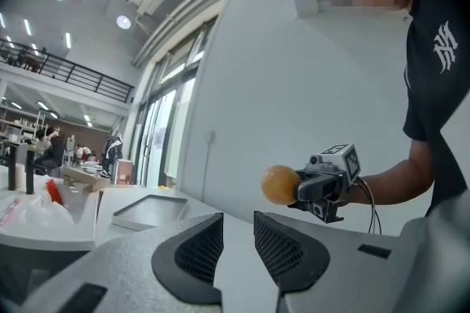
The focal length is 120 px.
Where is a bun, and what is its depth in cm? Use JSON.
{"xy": [279, 185], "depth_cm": 17.3}
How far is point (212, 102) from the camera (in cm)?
107.3
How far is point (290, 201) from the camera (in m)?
0.171
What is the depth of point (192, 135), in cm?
114.9
